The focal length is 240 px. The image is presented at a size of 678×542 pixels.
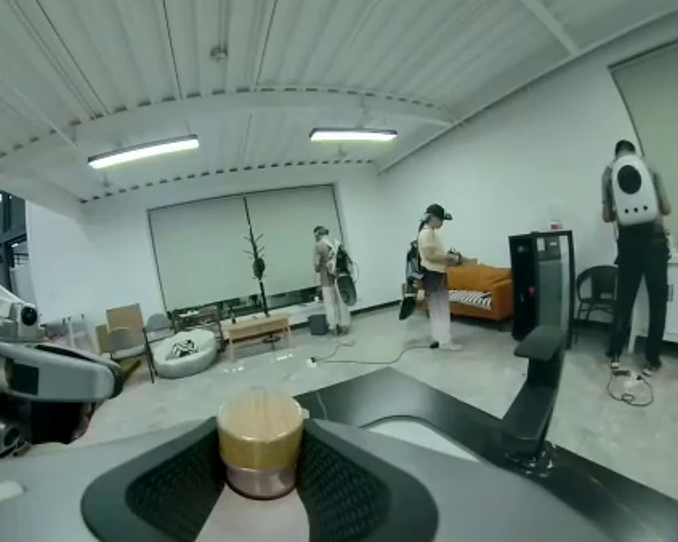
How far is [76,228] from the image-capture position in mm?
2459

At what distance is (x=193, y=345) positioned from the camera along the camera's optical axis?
2.56m

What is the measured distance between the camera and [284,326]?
3.08 meters

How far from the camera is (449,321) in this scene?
248.1 centimetres

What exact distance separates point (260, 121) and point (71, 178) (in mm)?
2567

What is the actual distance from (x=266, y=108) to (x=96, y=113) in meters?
1.58

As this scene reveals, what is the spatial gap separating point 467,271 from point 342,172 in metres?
2.76

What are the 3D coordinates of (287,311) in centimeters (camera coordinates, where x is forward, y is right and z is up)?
(386.5, -82.2, -66.4)

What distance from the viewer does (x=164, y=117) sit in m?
1.69

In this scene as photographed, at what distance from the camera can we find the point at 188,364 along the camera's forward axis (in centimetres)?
231.4

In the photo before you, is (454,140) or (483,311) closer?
(483,311)

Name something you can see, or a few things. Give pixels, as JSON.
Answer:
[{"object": "bottle", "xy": [249, 541]}]

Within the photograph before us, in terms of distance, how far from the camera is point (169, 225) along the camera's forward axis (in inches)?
132.27

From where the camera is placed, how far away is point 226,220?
12.416 ft

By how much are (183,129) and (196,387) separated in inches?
112.09

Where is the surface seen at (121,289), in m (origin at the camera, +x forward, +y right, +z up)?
(2.853, -3.415, -0.194)

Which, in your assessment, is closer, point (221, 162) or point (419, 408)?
point (419, 408)

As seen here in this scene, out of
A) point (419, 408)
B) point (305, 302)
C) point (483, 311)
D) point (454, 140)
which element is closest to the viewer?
point (419, 408)
